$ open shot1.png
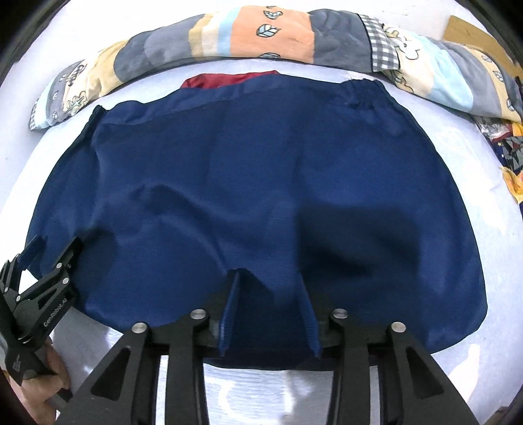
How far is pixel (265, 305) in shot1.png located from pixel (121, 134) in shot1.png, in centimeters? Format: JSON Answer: {"estimate_cm": 26.2}
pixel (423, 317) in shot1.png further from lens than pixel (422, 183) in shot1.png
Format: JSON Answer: {"estimate": false}
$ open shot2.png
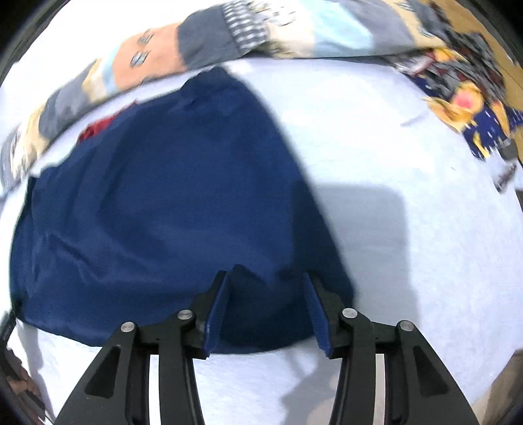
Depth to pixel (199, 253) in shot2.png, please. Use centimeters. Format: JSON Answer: {"estimate_cm": 13.5}
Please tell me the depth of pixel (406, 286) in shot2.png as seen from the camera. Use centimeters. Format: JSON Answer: {"estimate_cm": 13.4}
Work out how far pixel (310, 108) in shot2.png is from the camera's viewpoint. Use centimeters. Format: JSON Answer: {"estimate_cm": 21.9}
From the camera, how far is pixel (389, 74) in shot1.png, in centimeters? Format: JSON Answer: {"estimate_cm": 26.3}
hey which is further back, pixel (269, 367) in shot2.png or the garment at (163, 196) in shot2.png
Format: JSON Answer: {"estimate": "garment at (163, 196) in shot2.png"}
